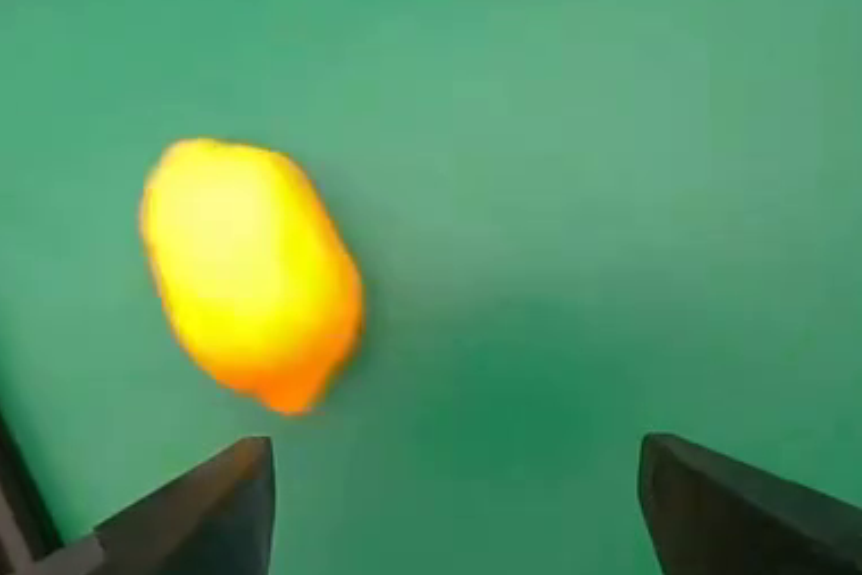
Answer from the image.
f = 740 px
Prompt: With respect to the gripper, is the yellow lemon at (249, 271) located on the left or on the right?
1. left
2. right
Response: 1

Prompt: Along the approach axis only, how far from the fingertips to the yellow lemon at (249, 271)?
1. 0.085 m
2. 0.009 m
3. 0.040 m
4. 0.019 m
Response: 1

